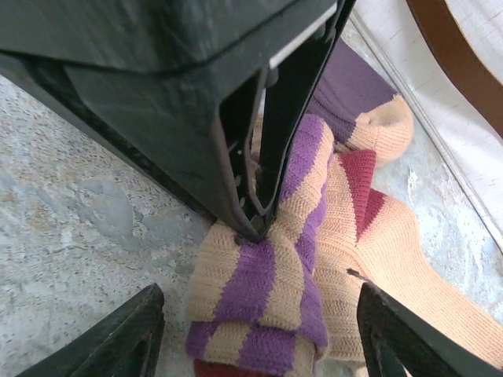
Turning the photo 90 degrees so its right edge becomes the bottom, would the beige sock near (x=409, y=267) be above or below the gripper?
below
Ranking the objects by how close they appear to the image's bottom edge, closest first, does the beige sock near (x=409, y=267) rank above the purple sock near (x=350, y=86)?
yes
To blur out the purple sock near (x=350, y=86) for privacy, which half of the image should I blur, left or right?
right
